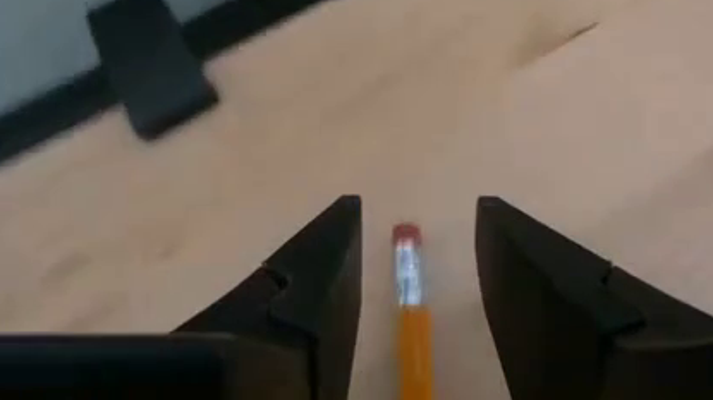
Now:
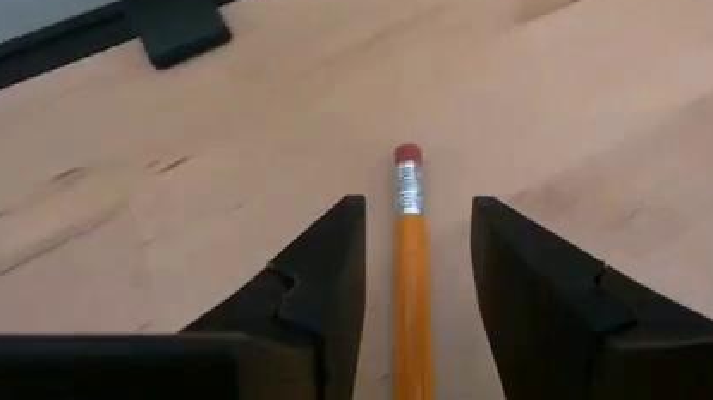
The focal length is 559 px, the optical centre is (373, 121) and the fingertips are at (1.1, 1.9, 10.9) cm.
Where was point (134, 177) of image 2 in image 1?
[129, 265]
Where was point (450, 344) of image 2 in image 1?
out of view
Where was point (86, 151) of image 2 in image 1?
[80, 239]
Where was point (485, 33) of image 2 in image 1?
[486, 75]
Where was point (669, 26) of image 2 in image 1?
[682, 58]
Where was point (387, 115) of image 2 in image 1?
[383, 182]
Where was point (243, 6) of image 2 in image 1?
[229, 59]
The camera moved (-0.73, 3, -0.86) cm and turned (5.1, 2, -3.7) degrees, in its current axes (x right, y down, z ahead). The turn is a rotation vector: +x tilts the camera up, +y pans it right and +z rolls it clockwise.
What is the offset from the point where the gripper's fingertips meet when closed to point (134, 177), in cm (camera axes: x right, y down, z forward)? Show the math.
Same point in image 1: (129, 265)
Lens distortion: small
Corrected for the turn = (129, 265) rotated by (-5.1, -2, 3.7) degrees = (88, 305)
Parallax in y = 305 - 177 = 128 px
Pixels from centre = 305 - 121 = 184 px
Depth = (focal length × move down - pixels from centre × move ahead) / parallax = (559 × 3 - 184 × (-0.86)) / 128 = (1677 - (-158.24)) / 128 = 1835.24 / 128 = 14.3 cm
Right of the camera = (x - centre x) × depth / focal length = (134 - 373) × 14.3 / 559 = -6.1 cm
Down from the camera = (y - centre y) × depth / focal length = (177 - 121) × 14.3 / 559 = 1.4 cm
Offset = (right, down, depth) - fingertips = (-6.1, 1.4, 14.3) - (1.1, 1.9, 10.9) = (-7.2, -0.5, 3.4) cm
Between the fingers? no
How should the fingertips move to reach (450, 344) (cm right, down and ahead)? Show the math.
Same point in image 1: out of view, so can't triangulate
Estimated depth ≈ 11.7 cm
Right of the camera = (x - centre x) × depth / focal length = (450 - 373) × 11.7 / 559 = 1.6 cm
Down from the camera = (y - centre y) × depth / focal length = (344 - 121) × 11.7 / 559 = 4.7 cm
Offset = (right, down, depth) - fingertips = (1.6, 4.7, 11.7) - (1.1, 1.9, 10.9) = (0.5, 2.8, 0.8) cm
Between the fingers? no
